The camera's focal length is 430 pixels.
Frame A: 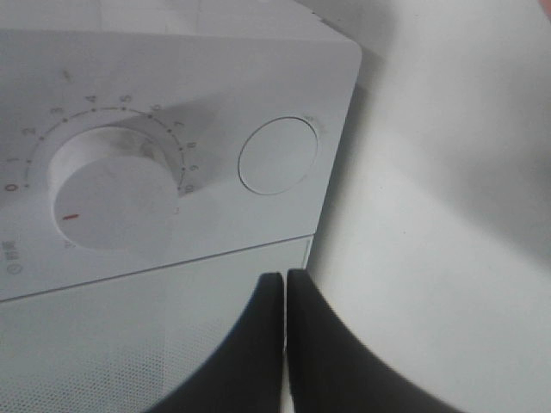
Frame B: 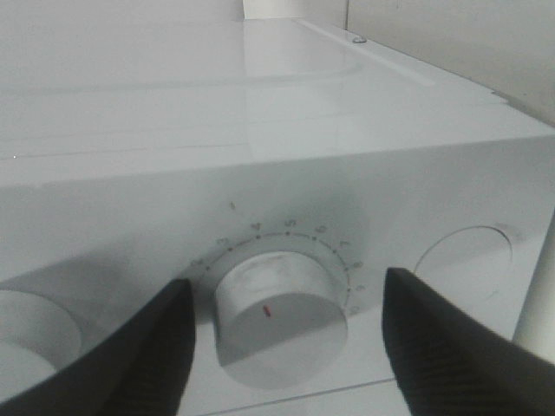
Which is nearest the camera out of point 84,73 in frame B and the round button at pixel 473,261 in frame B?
round button at pixel 473,261 in frame B
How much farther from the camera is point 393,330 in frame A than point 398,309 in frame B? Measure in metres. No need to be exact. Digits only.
0.09
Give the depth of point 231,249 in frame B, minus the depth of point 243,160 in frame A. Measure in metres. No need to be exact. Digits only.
-0.04
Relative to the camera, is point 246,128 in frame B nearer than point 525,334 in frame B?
yes
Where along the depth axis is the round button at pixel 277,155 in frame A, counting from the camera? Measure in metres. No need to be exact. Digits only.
0.17
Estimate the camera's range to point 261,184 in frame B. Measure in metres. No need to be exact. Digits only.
0.11
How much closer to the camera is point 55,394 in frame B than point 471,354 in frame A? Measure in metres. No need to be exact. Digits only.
0.09
